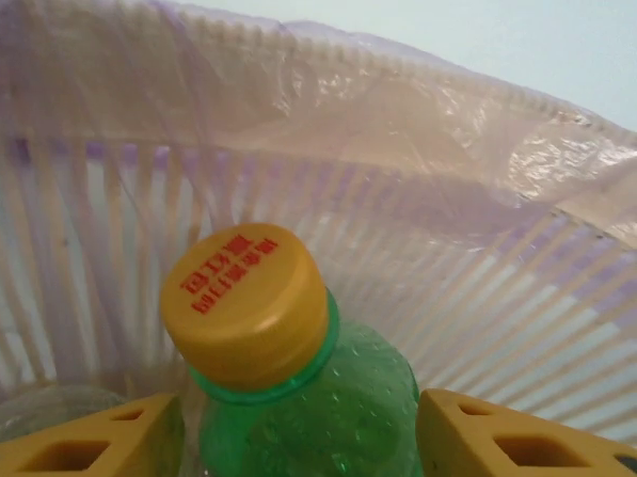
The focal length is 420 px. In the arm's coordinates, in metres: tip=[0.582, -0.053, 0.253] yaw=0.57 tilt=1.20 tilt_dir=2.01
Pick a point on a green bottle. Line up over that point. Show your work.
Green bottle: at (317, 442)
Spot straight below the gripper: (299, 412)
Gap right in the picture ≈ 0.001 m
Gap up in the picture ≈ -0.009 m
Picture right, in the arm's axes = (cos(yaw), sin(yaw)) = (cos(0.57), sin(0.57)) = (0.842, 0.540)
Picture up, in the arm's axes = (-sin(yaw), cos(yaw)) = (-0.540, 0.842)
Move = gap right × picture right + gap up × picture up = 0.001 × (0.842, 0.540) + (-0.009) × (-0.540, 0.842) = (0.006, -0.007) m
New position = tip + move = (0.582, -0.053) + (0.006, -0.007) = (0.588, -0.060) m
Distance to move = √(0.006² + (-0.007)²) = 0.009 m
Lined up already (within 0.02 m)? 0.009 < 0.02, so yes
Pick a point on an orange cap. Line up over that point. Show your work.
Orange cap: at (244, 304)
Spot straight below the gripper: (299, 412)
Gap right in the picture ≈ -0.018 m
Gap up in the picture ≈ 0.005 m
Picture right, in the arm's axes = (cos(yaw), sin(yaw)) = (cos(0.57), sin(0.57)) = (0.842, 0.540)
Picture up, in the arm's axes = (-sin(yaw), cos(yaw)) = (-0.540, 0.842)
Move = gap right × picture right + gap up × picture up = -0.018 × (0.842, 0.540) + 0.005 × (-0.540, 0.842) = (-0.018, -0.006) m
New position = tip + move = (0.582, -0.053) + (-0.018, -0.006) = (0.564, -0.059) m
Distance to move = √((-0.018)² + (-0.006)²) = 0.019 m
Lined up already (within 0.02 m)? 0.019 < 0.02, so yes
